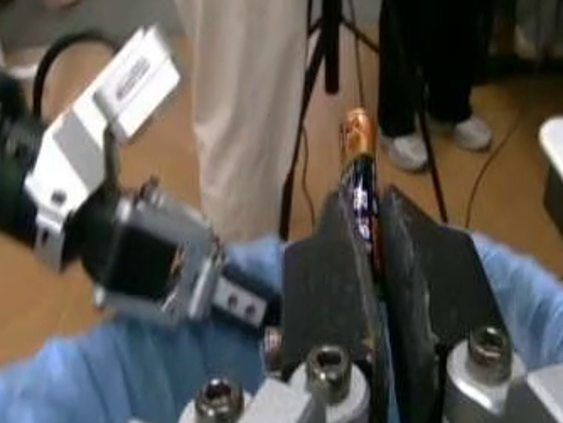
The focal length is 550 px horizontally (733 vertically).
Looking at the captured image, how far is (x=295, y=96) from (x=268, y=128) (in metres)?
0.069

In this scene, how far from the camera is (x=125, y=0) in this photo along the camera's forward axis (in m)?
3.035

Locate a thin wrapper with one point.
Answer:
(358, 172)

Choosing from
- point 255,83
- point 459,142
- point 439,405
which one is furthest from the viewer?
point 459,142

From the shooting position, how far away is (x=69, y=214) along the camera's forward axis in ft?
0.813

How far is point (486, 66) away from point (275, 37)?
1488 millimetres

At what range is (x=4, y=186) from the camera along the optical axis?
255mm

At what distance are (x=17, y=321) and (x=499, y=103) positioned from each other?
5.789 feet

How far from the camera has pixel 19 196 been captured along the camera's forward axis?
25.4 cm

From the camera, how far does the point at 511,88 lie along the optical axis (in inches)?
85.99

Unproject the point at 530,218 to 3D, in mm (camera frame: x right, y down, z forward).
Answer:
(773, 16, 1658)

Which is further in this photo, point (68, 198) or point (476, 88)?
point (476, 88)

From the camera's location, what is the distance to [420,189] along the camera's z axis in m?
1.757

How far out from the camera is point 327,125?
202.9cm

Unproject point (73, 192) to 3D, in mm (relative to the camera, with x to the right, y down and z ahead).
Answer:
(-93, -6, 248)

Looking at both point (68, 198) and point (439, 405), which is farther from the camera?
point (68, 198)

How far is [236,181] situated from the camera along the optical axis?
3.443 ft

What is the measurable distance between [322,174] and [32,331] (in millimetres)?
934
